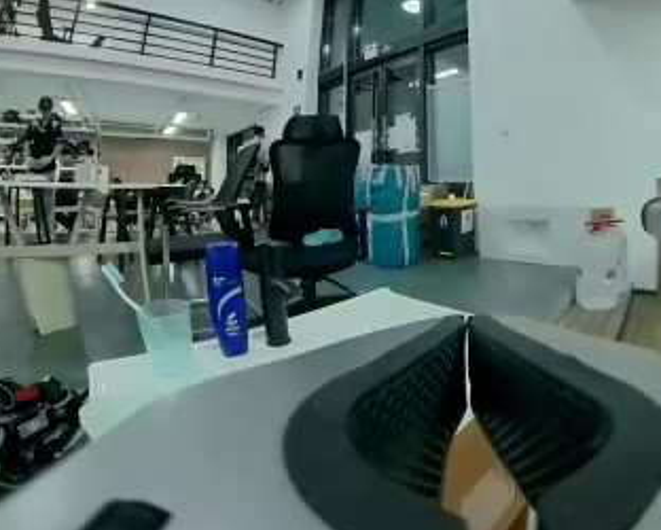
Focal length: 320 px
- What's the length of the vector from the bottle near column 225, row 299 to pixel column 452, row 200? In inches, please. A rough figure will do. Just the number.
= 109
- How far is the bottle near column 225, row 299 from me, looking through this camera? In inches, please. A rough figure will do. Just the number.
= 21
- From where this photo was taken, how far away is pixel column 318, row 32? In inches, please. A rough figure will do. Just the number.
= 203
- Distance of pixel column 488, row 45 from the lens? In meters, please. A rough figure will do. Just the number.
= 2.31
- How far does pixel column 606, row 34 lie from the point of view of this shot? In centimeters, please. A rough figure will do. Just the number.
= 139
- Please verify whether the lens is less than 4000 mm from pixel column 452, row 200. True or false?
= true
